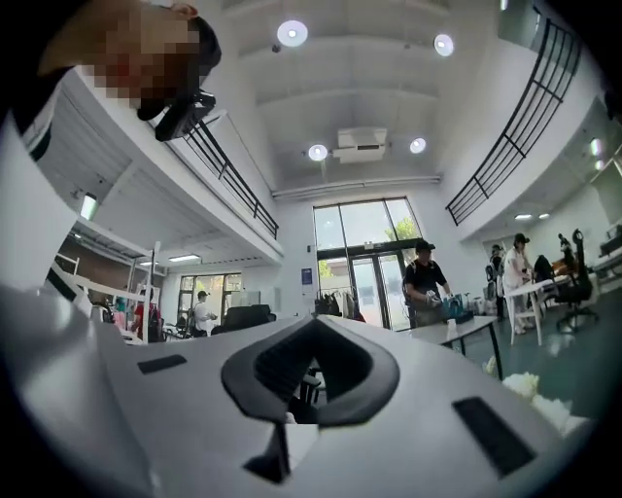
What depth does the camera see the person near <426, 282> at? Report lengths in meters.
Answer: About 1.52 m
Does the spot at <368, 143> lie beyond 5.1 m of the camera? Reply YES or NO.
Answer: NO
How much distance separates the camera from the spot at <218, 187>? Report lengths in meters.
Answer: About 1.69 m
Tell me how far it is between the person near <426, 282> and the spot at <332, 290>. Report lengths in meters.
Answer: About 2.46 m
